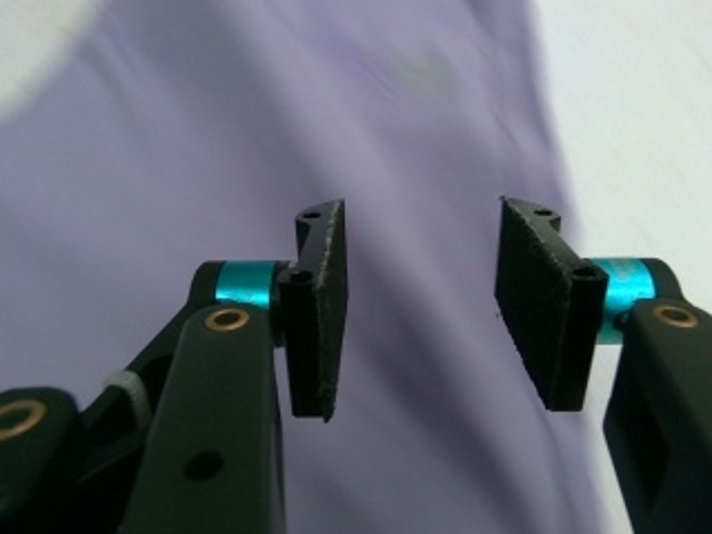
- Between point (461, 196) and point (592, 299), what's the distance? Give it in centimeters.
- It comes to 16.7 centimeters.
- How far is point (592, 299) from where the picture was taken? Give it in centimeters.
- About 7.6 centimeters from the camera.
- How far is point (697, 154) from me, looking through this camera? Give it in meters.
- Its depth is about 0.255 meters.
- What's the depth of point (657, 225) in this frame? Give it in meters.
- 0.243 meters or so.
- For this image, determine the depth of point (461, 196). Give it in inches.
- It's about 9.4 inches away.
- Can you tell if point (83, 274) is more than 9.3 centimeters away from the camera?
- Yes
